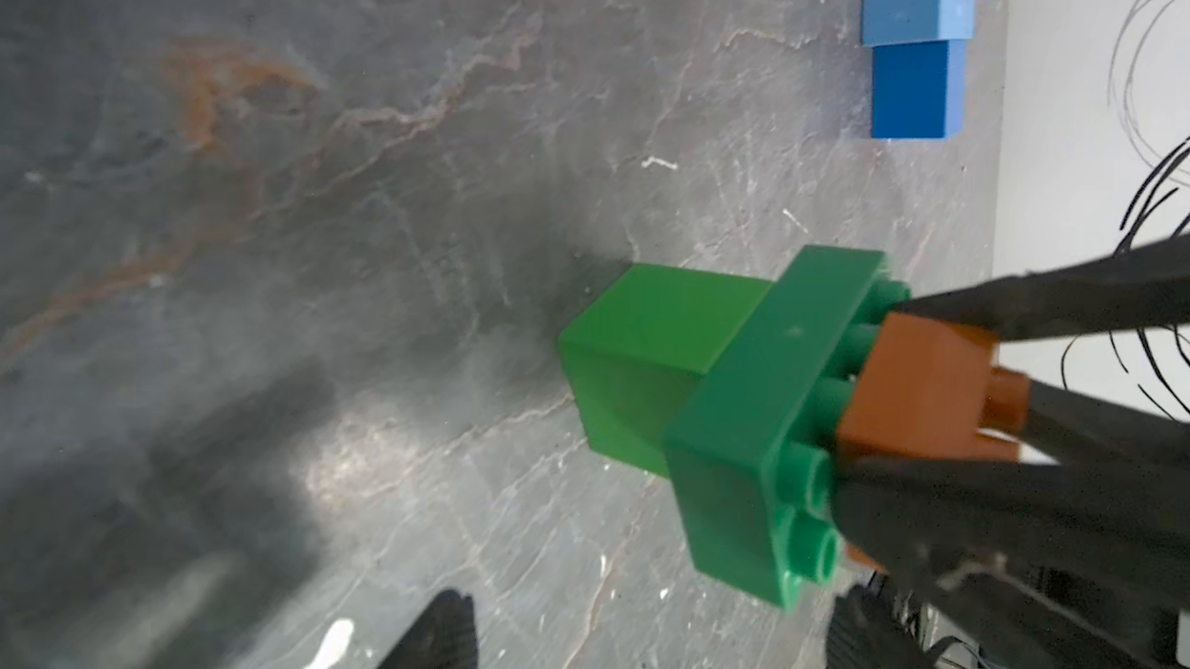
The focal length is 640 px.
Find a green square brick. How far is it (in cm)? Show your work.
Location: (652, 334)
Edges: (591, 446), (688, 269)
Size in the image = √((688 − 591)² + (446 − 269)²) = 202 px
Real size ≈ 4.4 cm
Depth = focal length × real size / size in the image = 640 × 4.4 / 202 = 13.9 cm
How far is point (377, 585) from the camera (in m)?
0.109
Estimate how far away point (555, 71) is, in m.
0.132
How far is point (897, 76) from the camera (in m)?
0.284
